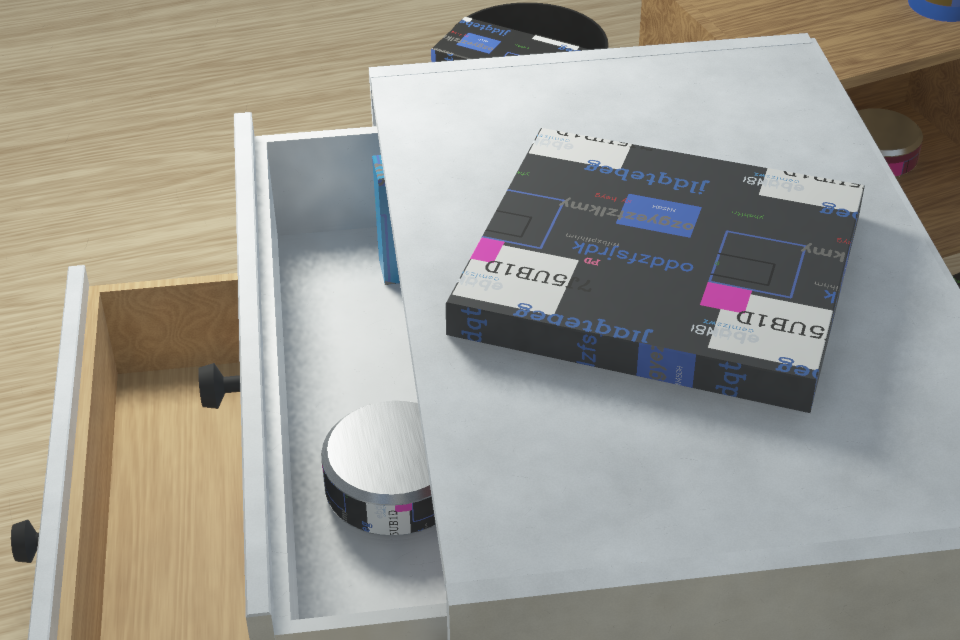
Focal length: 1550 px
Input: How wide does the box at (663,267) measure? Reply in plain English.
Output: The physical width of the box at (663,267) comes out to 0.202 m.
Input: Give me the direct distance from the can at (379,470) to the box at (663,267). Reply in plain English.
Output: Measured in 3D, the distance from the can at (379,470) to the box at (663,267) is 0.200 m.
